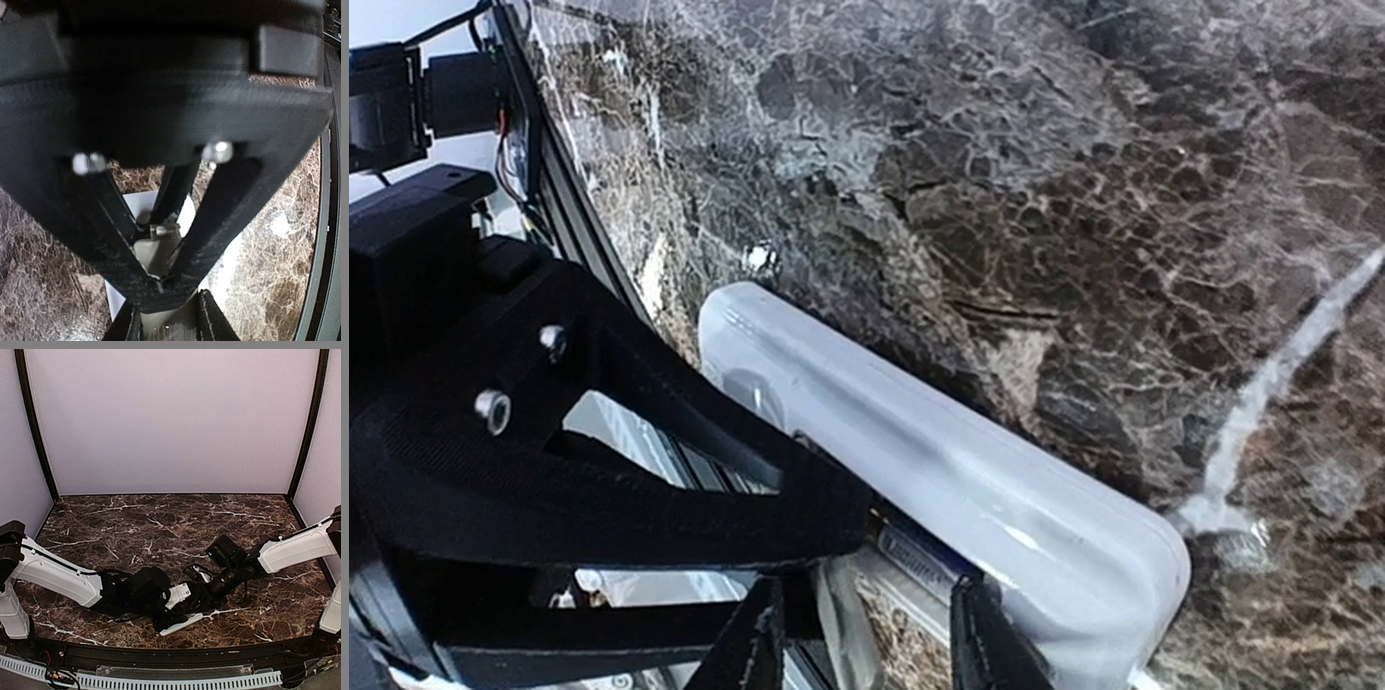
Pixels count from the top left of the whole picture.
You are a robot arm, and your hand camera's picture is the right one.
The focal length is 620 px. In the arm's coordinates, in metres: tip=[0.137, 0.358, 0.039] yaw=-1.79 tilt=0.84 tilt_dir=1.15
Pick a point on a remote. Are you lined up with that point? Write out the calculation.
Remote: at (939, 461)
Spot straight below the gripper: (941, 554)
Offset right in the image ~ -0.004 m
Offset up in the image ~ 0.019 m
Image right, in the arm's axes = (cos(yaw), sin(yaw)) = (cos(-1.79), sin(-1.79)) = (-0.217, -0.976)
Image up, in the arm's axes = (-sin(yaw), cos(yaw)) = (0.976, -0.217)
Move = offset right * image right + offset up * image up = -0.004 * (-0.217, -0.976) + 0.019 * (0.976, -0.217) = (0.019, 0.000) m
New position = tip + move = (0.137, 0.358) + (0.019, 0.000) = (0.156, 0.358) m
Length of the move = sqrt(0.019**2 + 0.000**2) = 0.019 m
Lined up (within 0.02 m)? 0.019 < 0.02, so yes
